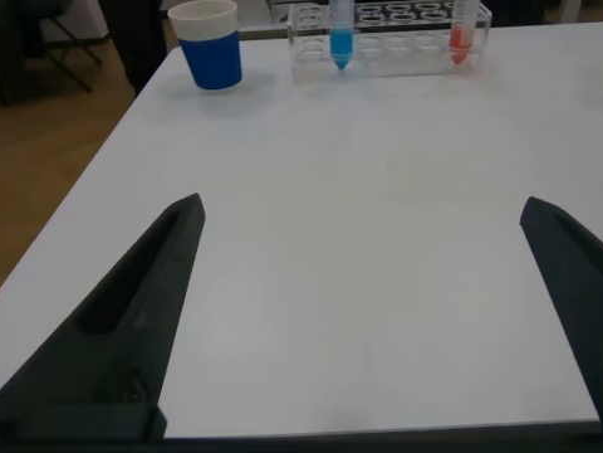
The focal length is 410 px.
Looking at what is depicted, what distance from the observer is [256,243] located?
316 millimetres

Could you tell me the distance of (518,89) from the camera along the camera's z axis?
1.505ft

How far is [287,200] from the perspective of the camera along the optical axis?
1.149 ft

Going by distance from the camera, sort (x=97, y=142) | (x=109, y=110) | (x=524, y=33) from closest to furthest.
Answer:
(x=524, y=33)
(x=97, y=142)
(x=109, y=110)

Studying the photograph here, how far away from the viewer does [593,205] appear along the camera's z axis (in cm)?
31.2

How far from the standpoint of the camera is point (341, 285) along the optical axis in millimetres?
280

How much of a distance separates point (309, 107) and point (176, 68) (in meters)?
0.230

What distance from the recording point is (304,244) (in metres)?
0.310

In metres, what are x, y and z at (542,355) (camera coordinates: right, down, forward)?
(0.141, 0.075, 0.227)

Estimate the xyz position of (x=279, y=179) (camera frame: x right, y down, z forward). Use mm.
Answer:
(-19, -43, 372)

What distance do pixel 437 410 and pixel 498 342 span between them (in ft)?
0.192

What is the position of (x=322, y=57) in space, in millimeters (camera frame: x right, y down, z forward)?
(28, -217, 519)

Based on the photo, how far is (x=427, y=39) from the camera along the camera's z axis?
1.777ft

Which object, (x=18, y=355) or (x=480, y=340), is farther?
(x=18, y=355)

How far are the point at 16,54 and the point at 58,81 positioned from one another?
0.351 metres

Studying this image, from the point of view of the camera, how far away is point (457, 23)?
47.1cm

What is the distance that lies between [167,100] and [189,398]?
1.261 feet

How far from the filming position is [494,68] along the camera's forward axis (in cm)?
50.5

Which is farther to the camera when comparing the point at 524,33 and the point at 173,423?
the point at 524,33

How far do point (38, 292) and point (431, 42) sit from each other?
52.9 cm

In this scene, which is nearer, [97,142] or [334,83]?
[334,83]

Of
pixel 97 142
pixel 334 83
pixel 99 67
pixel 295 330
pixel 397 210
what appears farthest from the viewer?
pixel 99 67

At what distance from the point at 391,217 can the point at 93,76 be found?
262.5 centimetres
